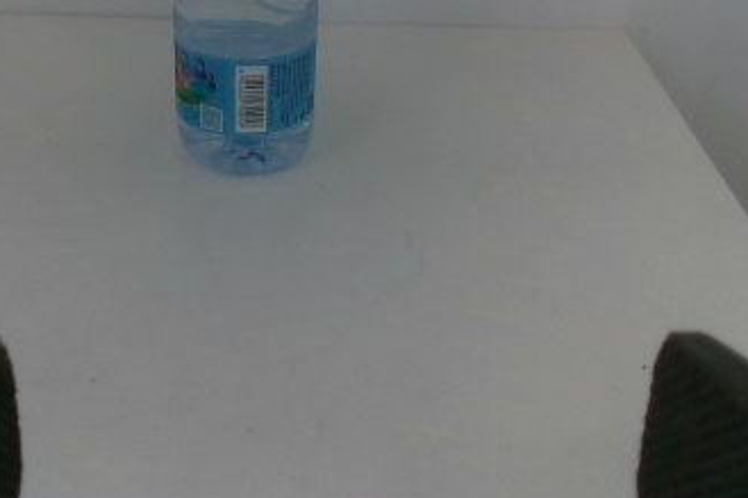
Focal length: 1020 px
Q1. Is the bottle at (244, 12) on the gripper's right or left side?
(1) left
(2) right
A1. 1

